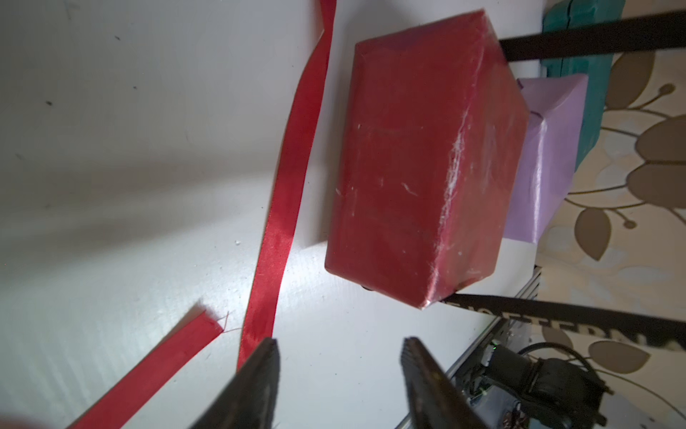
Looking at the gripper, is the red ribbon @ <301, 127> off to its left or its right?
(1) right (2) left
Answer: (2) left
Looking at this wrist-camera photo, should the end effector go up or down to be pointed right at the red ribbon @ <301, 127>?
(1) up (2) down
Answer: (1) up
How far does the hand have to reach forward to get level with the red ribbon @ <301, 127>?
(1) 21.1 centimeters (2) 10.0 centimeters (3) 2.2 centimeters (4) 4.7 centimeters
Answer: (2) 10.0 centimeters
